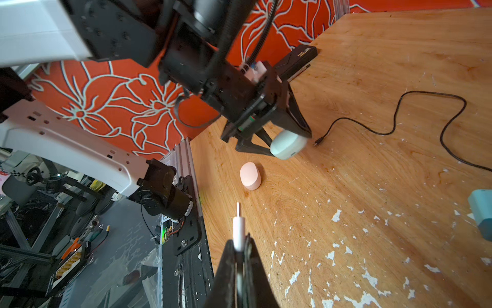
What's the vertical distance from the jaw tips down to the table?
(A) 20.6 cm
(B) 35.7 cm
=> A
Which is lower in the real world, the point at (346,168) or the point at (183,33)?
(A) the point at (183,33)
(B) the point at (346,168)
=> B
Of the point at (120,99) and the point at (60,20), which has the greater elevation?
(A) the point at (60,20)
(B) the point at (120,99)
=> A
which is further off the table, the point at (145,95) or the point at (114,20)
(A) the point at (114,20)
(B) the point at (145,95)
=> A
